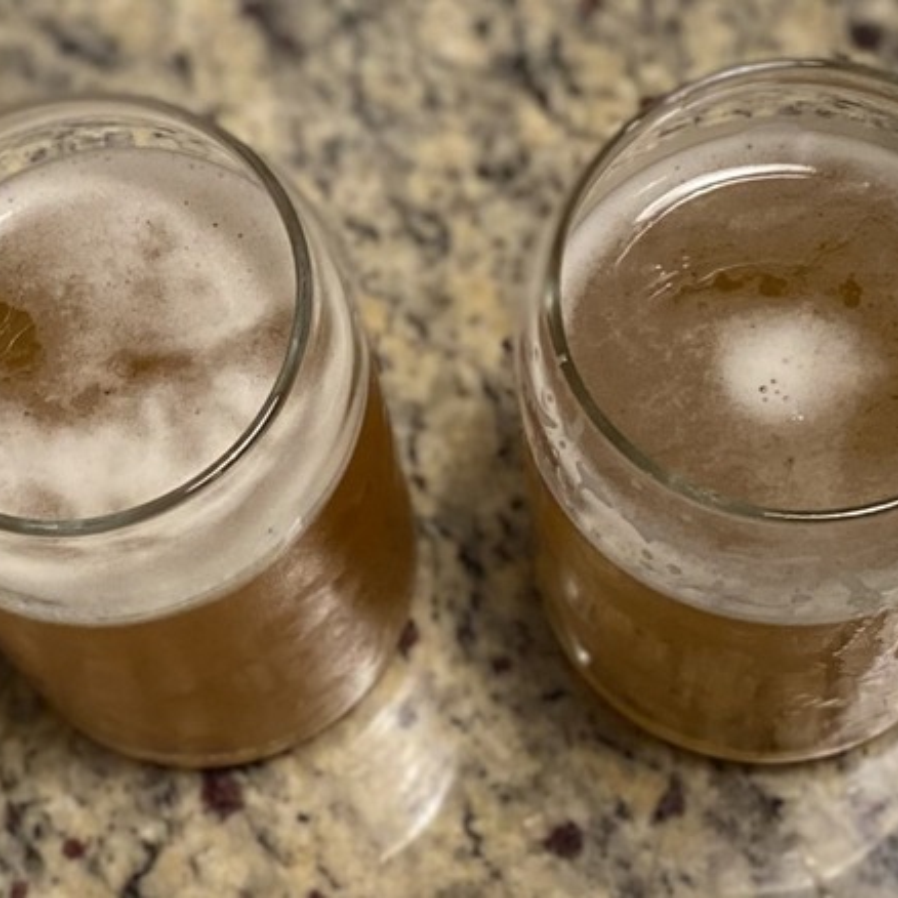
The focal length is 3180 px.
Question: Say whether pixel x=511, y=532 sits closer to the lens than pixel x=722, y=240 does. Reply YES or NO.
Answer: NO

Question: dist pixel x=15, y=247 to the glass of beer at x=790, y=400? No need to be exact. Answer in a sentence.
Answer: Pixel x=15, y=247 and the glass of beer at x=790, y=400 are 12 cm apart.

Question: what is distance of the glass of beer at x=790, y=400 to the camera
No need to be exact. Answer in a sentence.
Answer: The distance between the lens and the glass of beer at x=790, y=400 is 45 cm.

Question: How much is the distance from pixel x=837, y=605 to pixel x=722, y=240? No need to be exact. Answer in a sentence.
Answer: The actual distance between pixel x=837, y=605 and pixel x=722, y=240 is close to 6 cm.

Question: Report the depth value at pixel x=15, y=247. No need to be exact. Answer in a sentence.
Answer: From the look of it, pixel x=15, y=247 is 48 cm from the camera.

Question: please estimate depth for pixel x=837, y=605
No need to be exact. Answer in a sentence.
Answer: From the lens, pixel x=837, y=605 is about 45 cm away.

